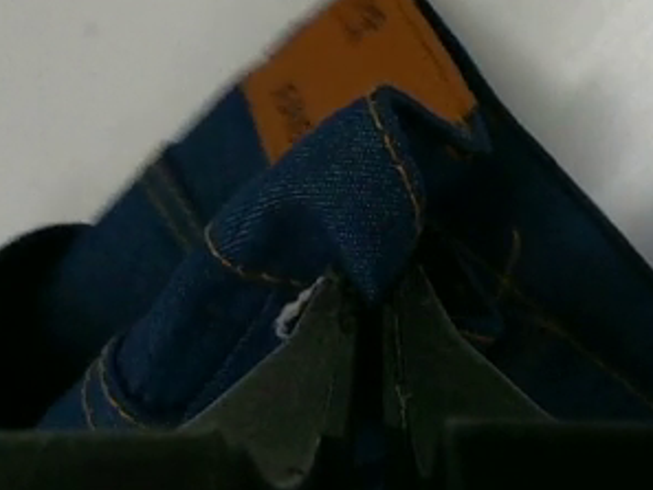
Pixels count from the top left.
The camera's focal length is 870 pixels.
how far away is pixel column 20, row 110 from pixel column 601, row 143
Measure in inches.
8.0in.
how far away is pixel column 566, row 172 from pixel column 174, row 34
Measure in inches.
5.2in.
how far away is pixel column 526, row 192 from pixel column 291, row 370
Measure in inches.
5.3in.
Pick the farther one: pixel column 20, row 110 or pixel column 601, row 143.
Pixel column 20, row 110.
